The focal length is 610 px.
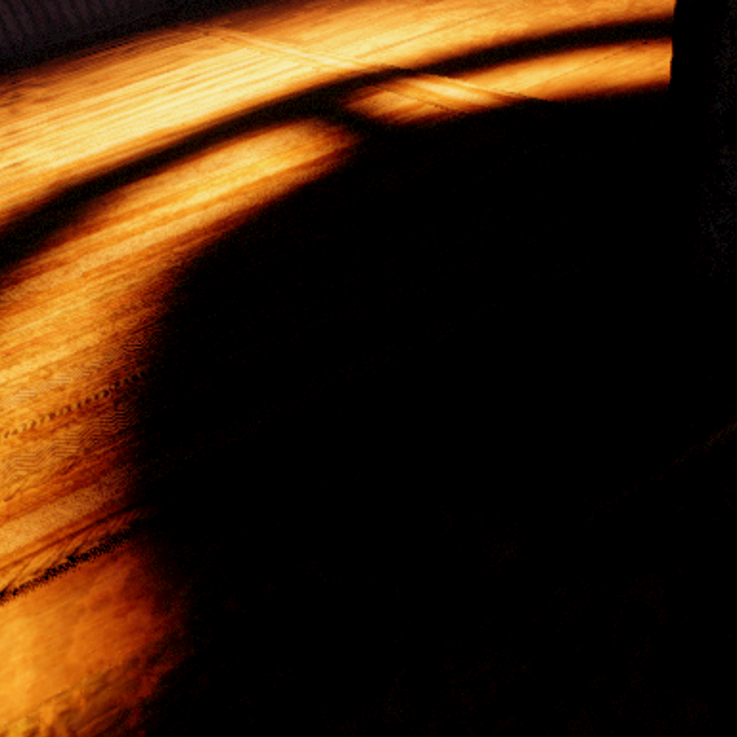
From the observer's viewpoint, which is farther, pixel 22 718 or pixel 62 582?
pixel 62 582

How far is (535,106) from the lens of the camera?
65.1 inches

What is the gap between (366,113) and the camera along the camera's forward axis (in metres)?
1.88

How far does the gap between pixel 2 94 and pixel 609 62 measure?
3.77 meters

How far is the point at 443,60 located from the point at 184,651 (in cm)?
234

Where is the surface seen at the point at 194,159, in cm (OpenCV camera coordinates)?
(-55, -67, 188)

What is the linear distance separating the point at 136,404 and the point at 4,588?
1.02 feet

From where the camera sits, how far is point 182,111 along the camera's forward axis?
237 centimetres

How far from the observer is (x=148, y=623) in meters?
0.71

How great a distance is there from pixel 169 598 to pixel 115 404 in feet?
1.22

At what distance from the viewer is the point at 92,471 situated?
87 cm

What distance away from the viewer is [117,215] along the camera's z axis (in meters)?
1.64

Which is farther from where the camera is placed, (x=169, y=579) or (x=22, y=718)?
(x=169, y=579)

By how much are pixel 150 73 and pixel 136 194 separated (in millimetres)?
1926

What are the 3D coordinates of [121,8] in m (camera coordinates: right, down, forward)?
(-2.84, -4.16, 6.69)

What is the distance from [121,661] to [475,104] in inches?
65.3

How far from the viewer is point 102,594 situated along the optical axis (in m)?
0.75

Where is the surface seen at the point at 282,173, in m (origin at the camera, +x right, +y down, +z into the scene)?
(-0.24, -0.54, 1.64)

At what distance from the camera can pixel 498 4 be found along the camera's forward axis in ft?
9.55

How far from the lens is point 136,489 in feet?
2.74
